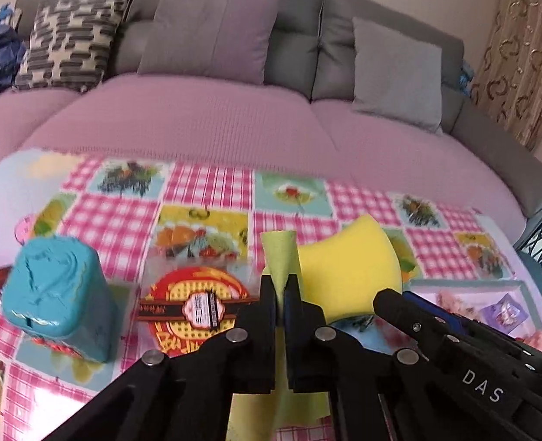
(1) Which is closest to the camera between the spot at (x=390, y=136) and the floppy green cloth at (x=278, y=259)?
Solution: The floppy green cloth at (x=278, y=259) is in front.
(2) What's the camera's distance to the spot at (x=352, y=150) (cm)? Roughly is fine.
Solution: It's roughly 63 centimetres from the lens.
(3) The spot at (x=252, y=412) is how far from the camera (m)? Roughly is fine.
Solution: Roughly 0.11 metres.
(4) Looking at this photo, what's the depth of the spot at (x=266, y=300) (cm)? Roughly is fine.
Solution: Close to 10 centimetres.
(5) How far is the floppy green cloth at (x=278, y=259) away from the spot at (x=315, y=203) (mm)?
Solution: Approximately 280 millimetres.
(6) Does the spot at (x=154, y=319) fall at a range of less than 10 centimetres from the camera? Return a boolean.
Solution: false
